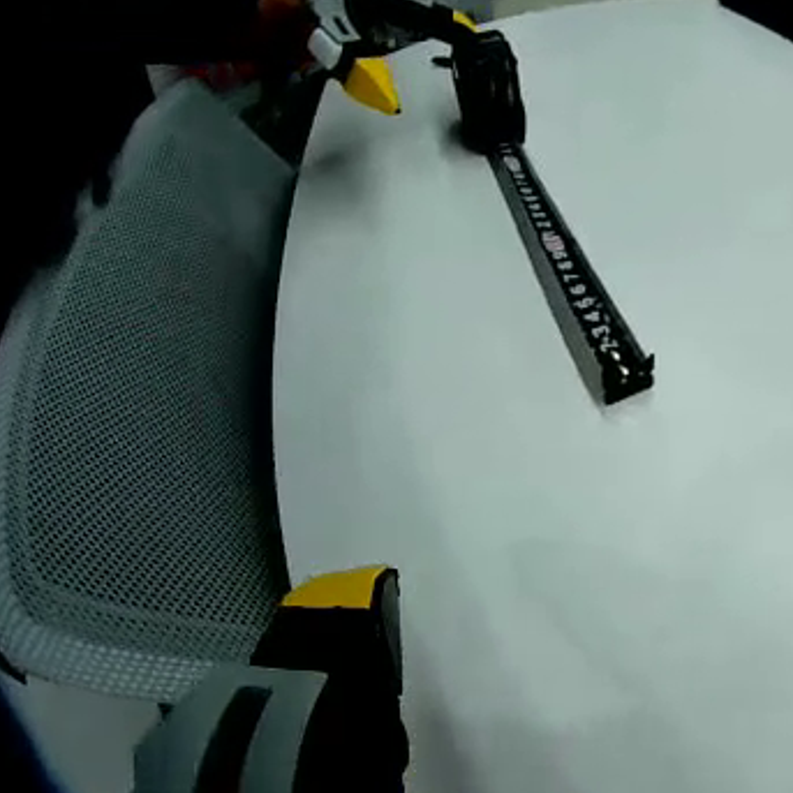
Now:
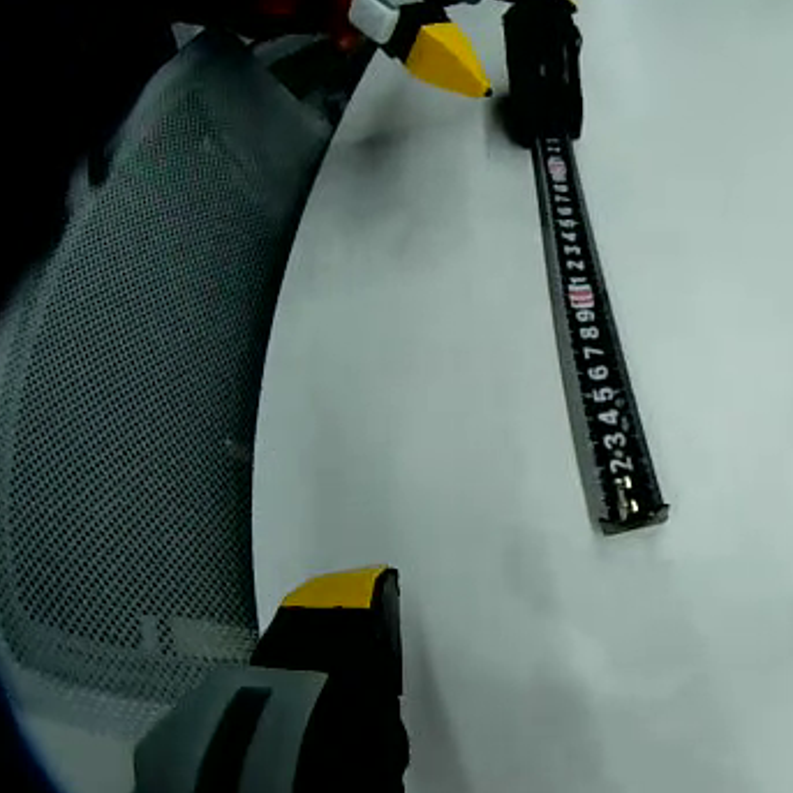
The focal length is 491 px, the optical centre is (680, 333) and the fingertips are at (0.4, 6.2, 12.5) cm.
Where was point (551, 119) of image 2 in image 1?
[500, 131]
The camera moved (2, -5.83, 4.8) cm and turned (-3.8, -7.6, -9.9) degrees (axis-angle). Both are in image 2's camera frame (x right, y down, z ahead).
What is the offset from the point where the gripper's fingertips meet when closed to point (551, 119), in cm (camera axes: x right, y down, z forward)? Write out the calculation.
In image 1: (500, 131)
Lens distortion: too large to triangulate
Estimated depth ≈ 27.9 cm
Right of the camera ≈ -8.1 cm
Down from the camera ≈ -13.5 cm
From the fingertips = (right, down, depth) - fingertips = (-8.1, -13.5, 27.9) - (0.4, 6.2, 12.5) = (-8.5, -19.7, 15.4) cm
If I closed now, would that point be between the fingertips? no
